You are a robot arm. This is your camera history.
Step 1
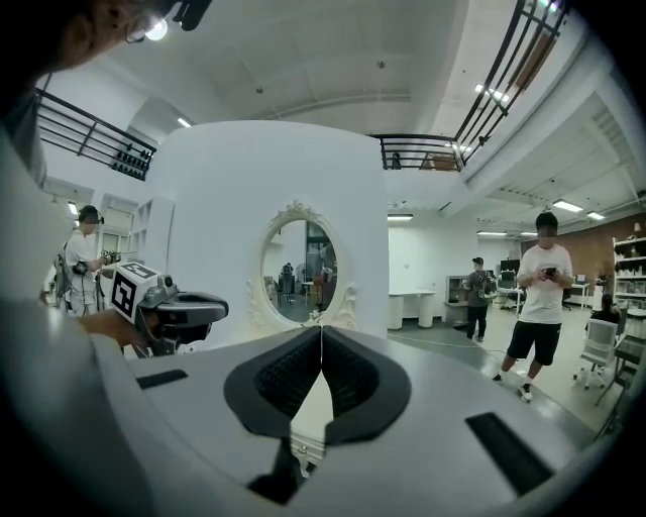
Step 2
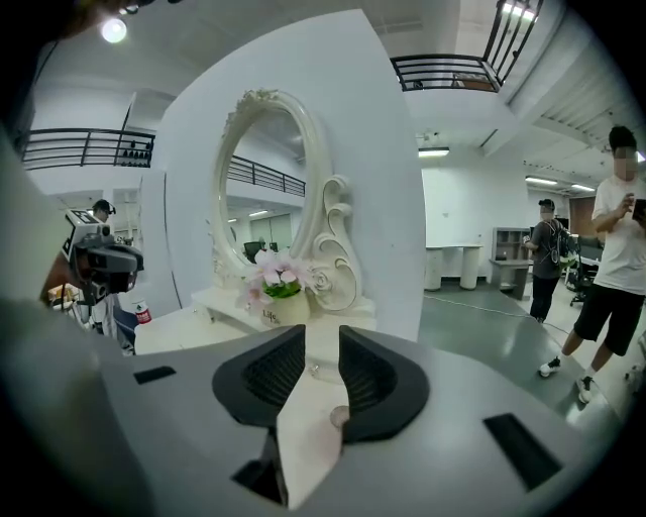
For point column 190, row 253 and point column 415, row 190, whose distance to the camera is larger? My answer is point column 190, row 253.
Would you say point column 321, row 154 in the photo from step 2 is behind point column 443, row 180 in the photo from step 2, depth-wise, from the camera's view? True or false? false
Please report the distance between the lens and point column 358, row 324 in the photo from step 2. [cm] Point column 358, row 324 in the photo from step 2 sits about 33.1 cm away.
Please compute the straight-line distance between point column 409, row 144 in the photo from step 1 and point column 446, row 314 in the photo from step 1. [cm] It comes to 366.8 cm.
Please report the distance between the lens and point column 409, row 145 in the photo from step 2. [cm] I'd say 26.8 cm.
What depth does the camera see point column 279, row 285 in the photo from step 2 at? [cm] Roughly 28.5 cm from the viewpoint.
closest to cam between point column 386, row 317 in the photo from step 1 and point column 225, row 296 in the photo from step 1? It's point column 386, row 317 in the photo from step 1.
